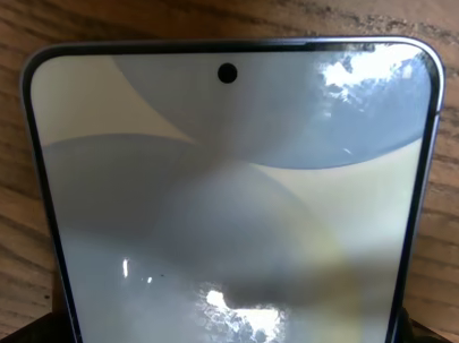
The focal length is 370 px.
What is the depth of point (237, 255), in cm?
7.7
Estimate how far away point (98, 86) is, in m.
0.07
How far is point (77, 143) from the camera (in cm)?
6.9
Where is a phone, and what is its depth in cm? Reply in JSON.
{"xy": [232, 152], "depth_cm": 6.9}
